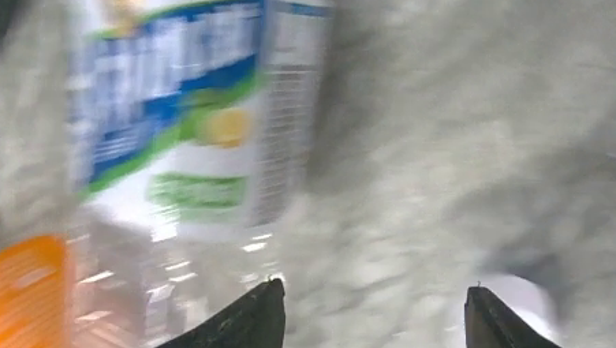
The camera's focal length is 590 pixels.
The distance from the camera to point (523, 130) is 0.177 metres.
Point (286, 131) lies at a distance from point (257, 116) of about 0.014 metres.
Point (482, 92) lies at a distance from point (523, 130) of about 0.018 metres.
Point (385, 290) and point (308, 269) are 0.033 metres apart.
